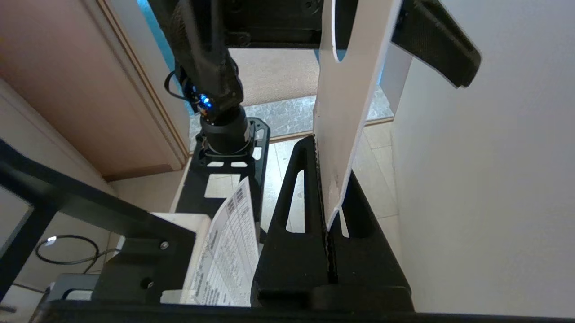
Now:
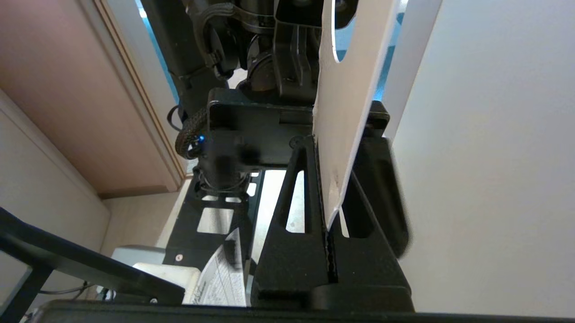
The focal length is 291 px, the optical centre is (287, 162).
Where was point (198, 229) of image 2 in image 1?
[205, 195]
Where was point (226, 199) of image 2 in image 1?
[232, 164]
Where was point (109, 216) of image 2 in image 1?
[117, 198]
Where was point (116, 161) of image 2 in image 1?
[118, 141]
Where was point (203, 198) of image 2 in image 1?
[208, 164]
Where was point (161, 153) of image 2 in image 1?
[164, 132]
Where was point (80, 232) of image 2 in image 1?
hidden
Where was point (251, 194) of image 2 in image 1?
[257, 157]
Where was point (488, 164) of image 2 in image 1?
[502, 110]
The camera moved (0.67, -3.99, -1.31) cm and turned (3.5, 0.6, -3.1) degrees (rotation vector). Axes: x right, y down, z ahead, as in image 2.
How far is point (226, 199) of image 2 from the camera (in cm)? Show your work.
Same point in image 1: (232, 164)
Lens distortion: small
With the camera's turn undone = (232, 164) rotated by (-3.5, -0.6, 3.1) degrees = (228, 179)
Shift in y = 179 - 199 = -20 px
Pixels from centre = 179 - 162 = 17 px
Depth = (focal length × move down - pixels from centre × move ahead) / shift = (291 × (-3.99) - 17 × (-1.31)) / (-20) = (-1161.09 - (-22.27)) / (-20) = -1138.82 / (-20) = 56.9 cm
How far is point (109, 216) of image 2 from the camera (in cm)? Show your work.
Same point in image 1: (117, 198)
Lens distortion: small
With the camera's turn undone = (117, 198) rotated by (-3.5, -0.6, 3.1) degrees = (109, 207)
Shift in y = 207 - 216 = -9 px, too small to triangulate
Depth by eye ≈ 118.0 cm
